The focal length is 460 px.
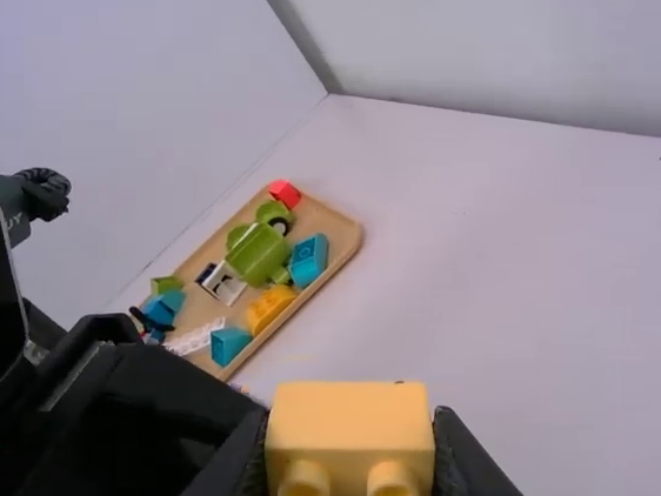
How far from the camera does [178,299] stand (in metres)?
0.621

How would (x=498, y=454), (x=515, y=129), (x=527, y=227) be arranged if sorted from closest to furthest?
(x=498, y=454)
(x=527, y=227)
(x=515, y=129)

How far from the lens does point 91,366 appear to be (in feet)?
0.393

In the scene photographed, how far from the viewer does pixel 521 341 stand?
0.311 metres

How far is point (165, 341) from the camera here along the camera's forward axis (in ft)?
1.914

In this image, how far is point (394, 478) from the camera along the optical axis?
0.078 metres

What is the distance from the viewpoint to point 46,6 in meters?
0.599

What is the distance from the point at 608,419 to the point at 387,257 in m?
0.241

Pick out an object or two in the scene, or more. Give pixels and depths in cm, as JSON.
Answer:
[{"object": "yellow block", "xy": [349, 420], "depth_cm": 8.7}]

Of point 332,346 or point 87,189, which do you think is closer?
point 332,346

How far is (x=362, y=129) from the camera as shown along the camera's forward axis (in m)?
0.670

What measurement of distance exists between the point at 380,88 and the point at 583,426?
58.0 cm

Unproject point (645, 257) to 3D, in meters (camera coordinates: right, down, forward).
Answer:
(0.212, 0.007, 0.301)

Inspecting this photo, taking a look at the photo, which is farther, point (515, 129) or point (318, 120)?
point (318, 120)

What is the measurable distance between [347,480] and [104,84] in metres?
0.706

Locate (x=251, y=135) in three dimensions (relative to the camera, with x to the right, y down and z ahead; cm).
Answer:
(-13.3, -18.8, 78.6)

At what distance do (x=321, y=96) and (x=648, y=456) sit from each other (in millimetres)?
730

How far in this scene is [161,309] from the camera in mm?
596
